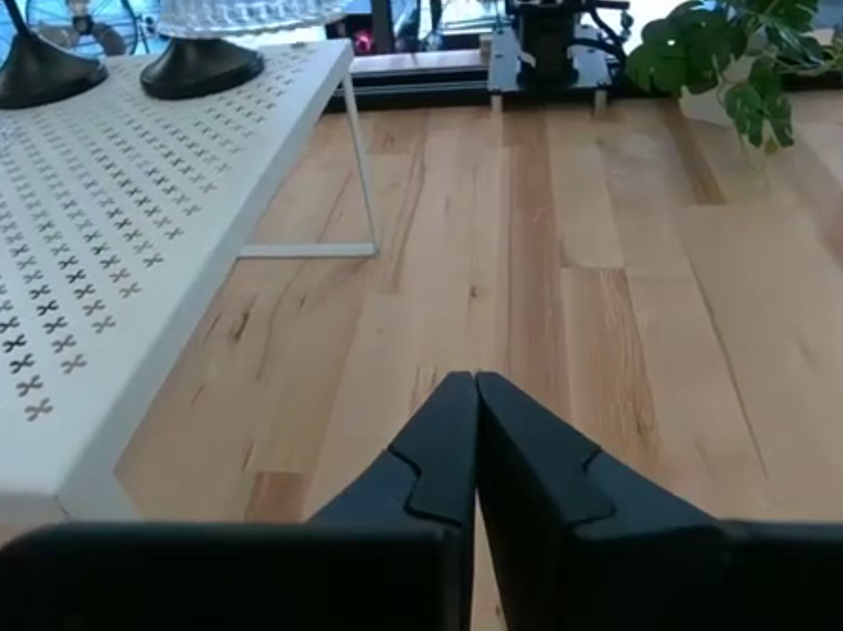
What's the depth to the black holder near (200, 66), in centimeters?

It's about 32.9 centimeters away.

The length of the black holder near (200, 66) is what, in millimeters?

Somewhere around 65 millimeters.

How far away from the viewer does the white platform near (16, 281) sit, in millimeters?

Around 205 millimeters.

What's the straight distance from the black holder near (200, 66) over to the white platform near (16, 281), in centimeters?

The distance is about 17.4 centimeters.

